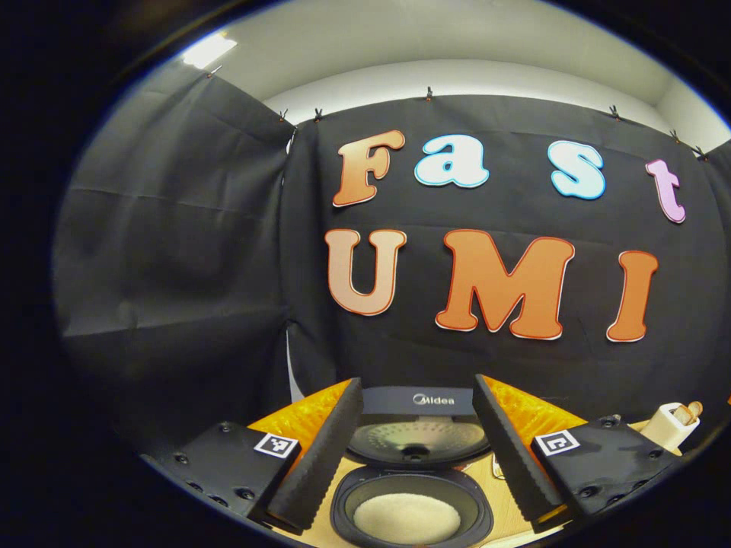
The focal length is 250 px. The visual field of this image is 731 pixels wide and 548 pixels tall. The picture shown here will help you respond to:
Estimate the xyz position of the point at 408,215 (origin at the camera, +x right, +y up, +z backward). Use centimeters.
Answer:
(12.8, 20.5, -72.2)

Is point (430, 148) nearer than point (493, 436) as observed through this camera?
No

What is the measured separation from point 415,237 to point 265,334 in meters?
0.726

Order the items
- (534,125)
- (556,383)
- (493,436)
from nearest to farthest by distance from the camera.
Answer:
(493,436) → (556,383) → (534,125)

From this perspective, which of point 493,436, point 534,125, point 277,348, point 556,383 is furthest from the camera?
point 277,348

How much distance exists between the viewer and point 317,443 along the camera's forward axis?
7.5 centimetres

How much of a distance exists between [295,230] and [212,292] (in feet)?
1.468

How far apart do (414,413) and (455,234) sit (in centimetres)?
57.4

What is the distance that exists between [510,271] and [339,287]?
1.843 feet

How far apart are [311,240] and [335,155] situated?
1.364 ft

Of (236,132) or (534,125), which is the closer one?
(534,125)

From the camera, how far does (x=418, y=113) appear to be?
75.1 cm

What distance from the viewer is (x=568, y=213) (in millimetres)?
472

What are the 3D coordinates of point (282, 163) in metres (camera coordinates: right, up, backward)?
(-0.416, 0.579, -0.993)

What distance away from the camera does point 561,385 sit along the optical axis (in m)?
0.431

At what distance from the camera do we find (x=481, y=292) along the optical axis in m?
0.590

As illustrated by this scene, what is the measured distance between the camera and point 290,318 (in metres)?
1.036

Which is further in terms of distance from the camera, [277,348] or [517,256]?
[277,348]

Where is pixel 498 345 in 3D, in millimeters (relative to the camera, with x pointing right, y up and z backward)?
(351, -222, -560)

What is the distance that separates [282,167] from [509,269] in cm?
105.0

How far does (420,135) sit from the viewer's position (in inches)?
28.99

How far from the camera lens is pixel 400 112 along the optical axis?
2.584 feet

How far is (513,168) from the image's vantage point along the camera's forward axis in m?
0.564
